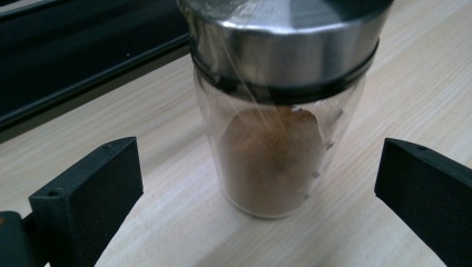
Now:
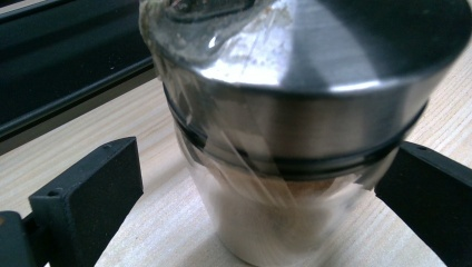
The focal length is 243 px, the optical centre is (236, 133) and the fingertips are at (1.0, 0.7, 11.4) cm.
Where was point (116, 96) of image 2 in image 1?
[132, 79]
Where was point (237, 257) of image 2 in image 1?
[239, 211]
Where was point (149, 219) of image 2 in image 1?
[164, 181]
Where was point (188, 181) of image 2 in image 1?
[197, 151]
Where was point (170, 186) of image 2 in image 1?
[182, 155]
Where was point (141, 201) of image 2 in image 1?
[156, 168]
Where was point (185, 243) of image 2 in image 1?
[194, 199]
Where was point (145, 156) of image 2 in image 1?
[157, 131]
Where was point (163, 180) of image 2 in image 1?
[175, 150]
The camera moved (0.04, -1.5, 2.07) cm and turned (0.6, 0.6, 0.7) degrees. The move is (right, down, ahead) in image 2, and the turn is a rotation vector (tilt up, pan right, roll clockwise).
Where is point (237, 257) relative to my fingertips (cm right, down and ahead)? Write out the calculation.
Same point in image 1: (239, 211)
Lens distortion: small
Without the rotation = (239, 211) rotated by (-0.6, -0.6, -0.7) degrees = (237, 214)
Parallax in y = 214 - 257 = -43 px
Pixels from centre = 214 - 133 = 81 px
Depth = (focal length * move down - pixels from centre * move ahead) / parallax = (243 * (-1.5) - 81 * 2.07) / (-43) = (-364.5 - 167.67) / (-43) = -532.17 / (-43) = 12.4 cm
Right of the camera = (x - centre x) * depth / focal length = (237 - 236) * 12.4 / 243 = 0.1 cm
Down from the camera = (y - centre y) * depth / focal length = (257 - 133) * 12.4 / 243 = 6.3 cm
Offset = (right, down, depth) - fingertips = (0.1, 6.3, 12.4) - (1.0, 0.7, 11.4) = (-0.9, 5.6, 1.0) cm
Is that point where the fingertips would close? no
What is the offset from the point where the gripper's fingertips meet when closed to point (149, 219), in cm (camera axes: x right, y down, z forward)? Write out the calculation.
Same point in image 1: (164, 181)
Lens distortion: small
Without the rotation = (164, 181) rotated by (-0.6, -0.6, -0.7) degrees = (162, 185)
Parallax in y = 185 - 219 = -34 px
Pixels from centre = 185 - 133 = 52 px
Depth = (focal length * move down - pixels from centre * move ahead) / parallax = (243 * (-1.5) - 52 * 2.07) / (-34) = (-364.5 - 107.64) / (-34) = -472.14 / (-34) = 13.9 cm
Right of the camera = (x - centre x) * depth / focal length = (149 - 236) * 13.9 / 243 = -5.0 cm
Down from the camera = (y - centre y) * depth / focal length = (219 - 133) * 13.9 / 243 = 4.9 cm
Offset = (right, down, depth) - fingertips = (-5.0, 4.9, 13.9) - (1.0, 0.7, 11.4) = (-6.0, 4.2, 2.5) cm
Is that point where the fingertips would close? no
